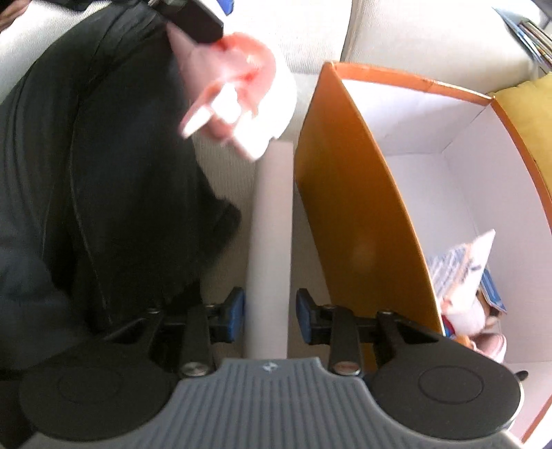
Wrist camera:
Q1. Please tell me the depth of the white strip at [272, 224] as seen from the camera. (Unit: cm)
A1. 14.8

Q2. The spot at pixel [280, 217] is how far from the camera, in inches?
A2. 5.9

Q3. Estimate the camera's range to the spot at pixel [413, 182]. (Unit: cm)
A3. 29.0

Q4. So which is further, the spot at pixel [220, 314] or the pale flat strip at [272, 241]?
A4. pale flat strip at [272, 241]

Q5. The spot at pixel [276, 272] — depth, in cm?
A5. 13.9

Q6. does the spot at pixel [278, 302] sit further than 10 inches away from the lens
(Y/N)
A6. N

